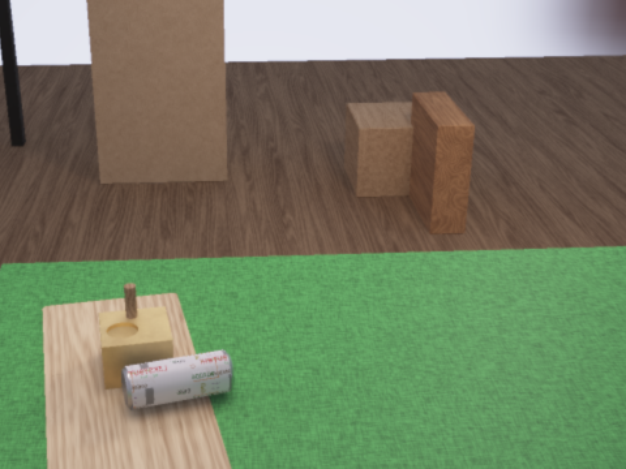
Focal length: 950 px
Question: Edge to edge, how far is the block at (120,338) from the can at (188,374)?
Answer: 1 cm.

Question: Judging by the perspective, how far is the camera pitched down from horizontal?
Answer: 24°.

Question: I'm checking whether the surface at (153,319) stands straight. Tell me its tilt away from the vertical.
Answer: 90°.

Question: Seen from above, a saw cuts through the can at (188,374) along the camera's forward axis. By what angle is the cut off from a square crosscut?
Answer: 21°.

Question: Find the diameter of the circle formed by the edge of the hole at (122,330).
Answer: 4 cm.

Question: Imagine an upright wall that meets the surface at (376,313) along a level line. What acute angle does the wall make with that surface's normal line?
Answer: 0°.

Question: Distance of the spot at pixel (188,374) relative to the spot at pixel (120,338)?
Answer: 11 cm.

